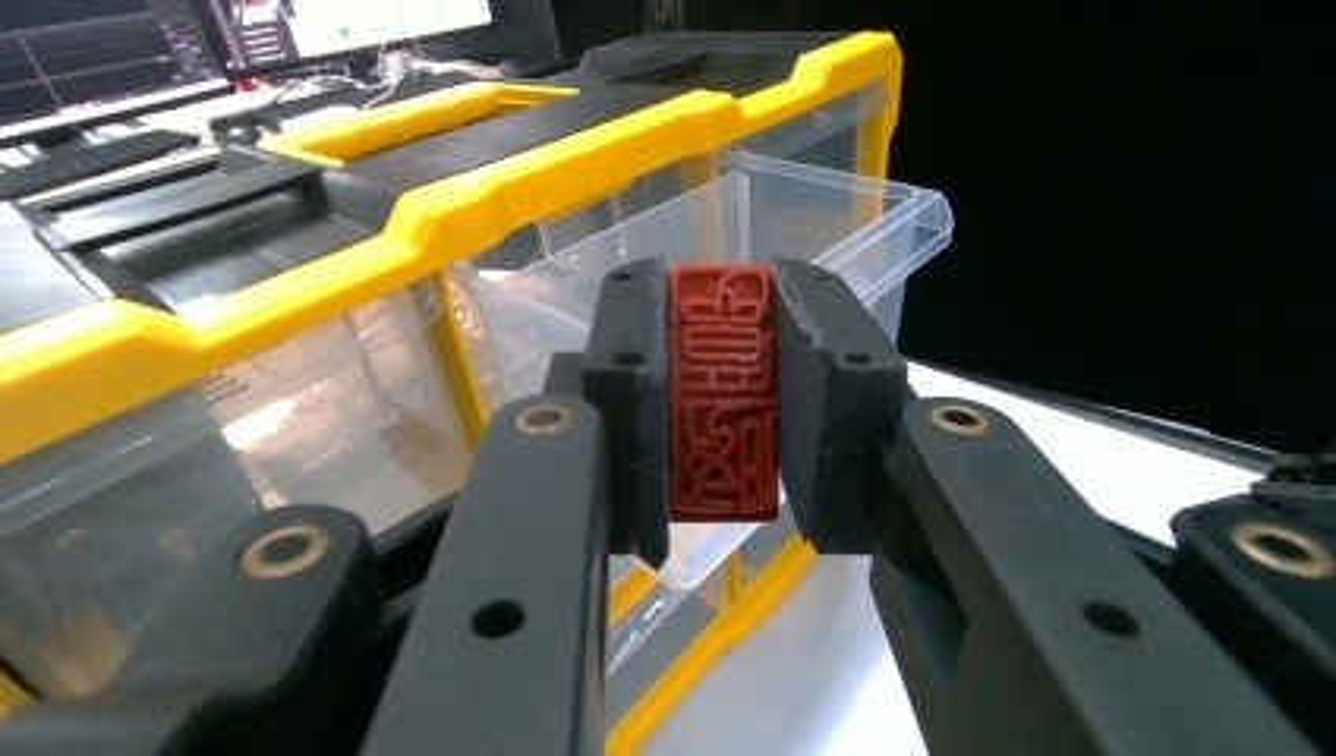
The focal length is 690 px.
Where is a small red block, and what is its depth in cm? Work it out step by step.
Position in the image: (719, 294)
Edges: (723, 266), (723, 521)
Apparent size = 521 - 266 = 255 px
Real size ~ 4.1 cm
Depth = focal length * real size / apparent size = 690 * 4.1 / 255 = 11.1 cm
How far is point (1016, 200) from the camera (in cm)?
110.6
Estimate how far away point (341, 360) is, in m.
0.171
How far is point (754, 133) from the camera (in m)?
0.263
